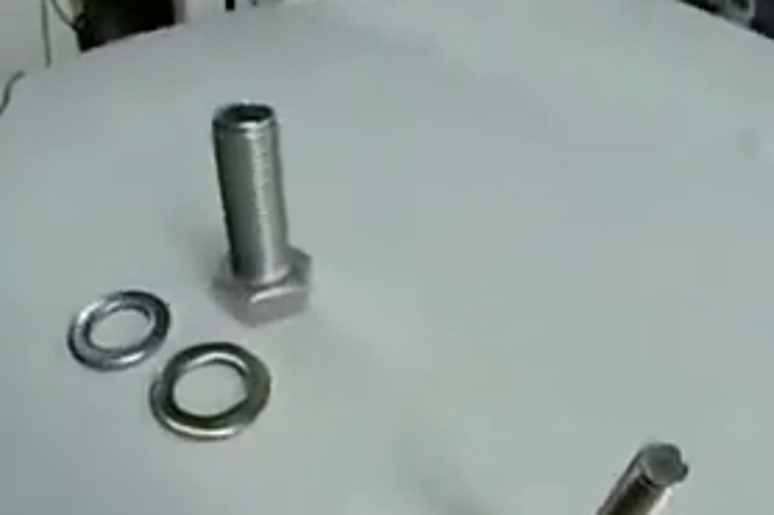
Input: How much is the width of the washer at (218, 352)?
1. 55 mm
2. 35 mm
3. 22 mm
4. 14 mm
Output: 2
